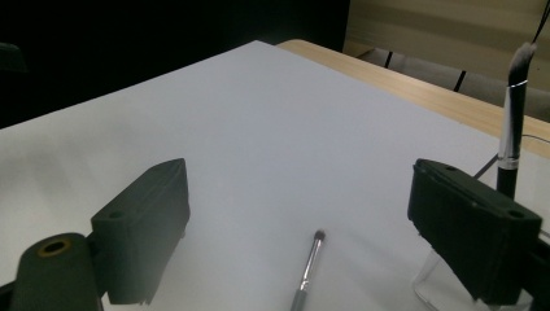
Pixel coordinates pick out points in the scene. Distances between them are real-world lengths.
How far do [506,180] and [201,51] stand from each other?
0.818 metres

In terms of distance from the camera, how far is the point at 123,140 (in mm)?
338

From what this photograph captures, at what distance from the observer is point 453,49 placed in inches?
49.19

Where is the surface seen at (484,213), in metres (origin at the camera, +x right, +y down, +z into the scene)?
(0.050, 0.014, 0.067)

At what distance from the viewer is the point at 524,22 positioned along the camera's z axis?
103.0 centimetres

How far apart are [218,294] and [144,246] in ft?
0.480

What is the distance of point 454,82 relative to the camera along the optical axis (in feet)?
5.369

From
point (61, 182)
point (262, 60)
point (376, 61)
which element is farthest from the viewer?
point (376, 61)

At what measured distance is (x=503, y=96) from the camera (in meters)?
1.480

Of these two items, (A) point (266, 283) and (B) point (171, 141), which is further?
(B) point (171, 141)

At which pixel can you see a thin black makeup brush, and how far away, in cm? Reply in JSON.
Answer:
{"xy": [309, 266], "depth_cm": 20.3}

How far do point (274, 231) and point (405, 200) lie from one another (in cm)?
11.6

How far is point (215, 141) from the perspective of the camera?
0.322 metres

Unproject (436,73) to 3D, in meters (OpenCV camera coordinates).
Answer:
(1.001, -0.506, 1.730)

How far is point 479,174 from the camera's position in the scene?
25.7 cm

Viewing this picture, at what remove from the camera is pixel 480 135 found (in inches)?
11.64

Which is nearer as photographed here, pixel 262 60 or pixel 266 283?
pixel 266 283

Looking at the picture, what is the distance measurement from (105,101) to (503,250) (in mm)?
476
